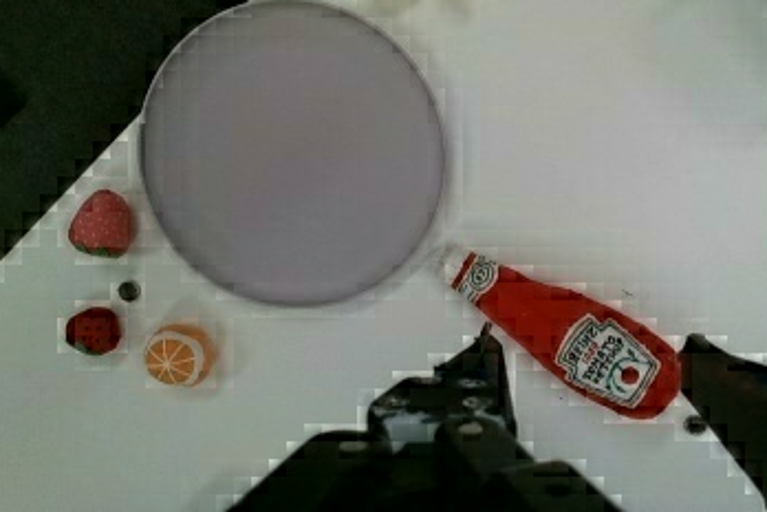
### I'm curious how wide the lilac plate located at <294, 148> is. Tell me briefly.
Probably around 24.5 centimetres.

### How far does the lilac plate located at <294, 148> sit from the white table located at <649, 148>? Tell me briefly.
About 29.1 centimetres, straight-line.

### Let me know the depth of the white table located at <649, 148>. Tell me briefly.
Estimated at 56.8 centimetres.

